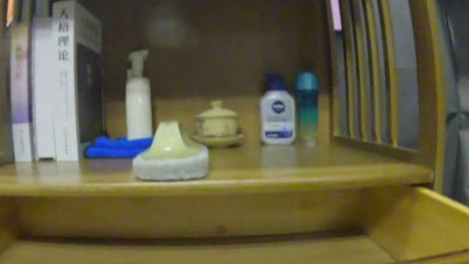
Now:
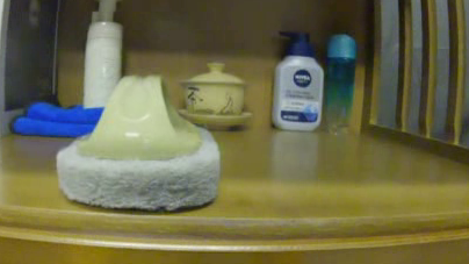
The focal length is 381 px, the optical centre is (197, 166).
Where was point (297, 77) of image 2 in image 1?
[275, 106]
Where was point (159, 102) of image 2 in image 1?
[177, 132]
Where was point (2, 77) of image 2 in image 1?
[78, 121]
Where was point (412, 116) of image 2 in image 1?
[361, 128]
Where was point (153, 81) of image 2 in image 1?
[173, 122]
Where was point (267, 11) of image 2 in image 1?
[252, 58]
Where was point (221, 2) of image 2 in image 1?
[217, 56]
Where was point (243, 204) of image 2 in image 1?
[219, 177]
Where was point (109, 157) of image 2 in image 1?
[158, 159]
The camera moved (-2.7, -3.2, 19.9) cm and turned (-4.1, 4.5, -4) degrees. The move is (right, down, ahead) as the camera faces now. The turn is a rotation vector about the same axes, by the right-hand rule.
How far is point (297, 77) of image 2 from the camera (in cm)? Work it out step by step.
Match in image 1: (275, 106)
Lens distortion: too large to triangulate
Depth: about 44.0 cm
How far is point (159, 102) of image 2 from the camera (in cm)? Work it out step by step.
Match in image 1: (177, 132)
Lens distortion: too large to triangulate
Depth: about 16.7 cm
